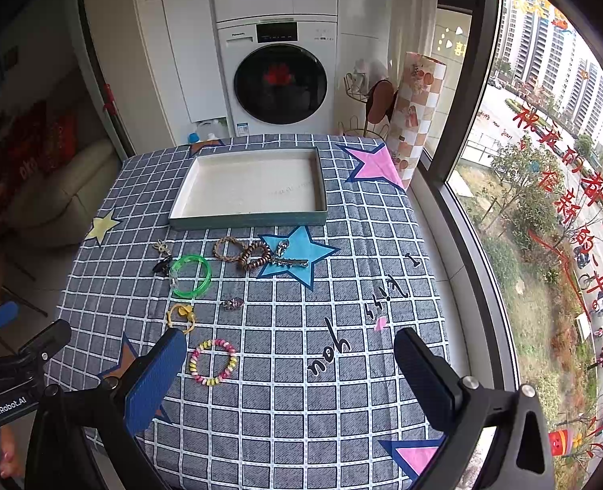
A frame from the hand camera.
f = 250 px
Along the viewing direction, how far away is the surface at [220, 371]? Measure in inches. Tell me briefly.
Approximately 11.6 inches.
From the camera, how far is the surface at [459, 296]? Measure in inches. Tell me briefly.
Around 36.4 inches.
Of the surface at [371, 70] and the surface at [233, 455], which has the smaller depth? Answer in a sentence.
The closer one is the surface at [233, 455].
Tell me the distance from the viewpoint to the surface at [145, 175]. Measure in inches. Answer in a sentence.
The surface at [145, 175] sits about 22.1 inches away.
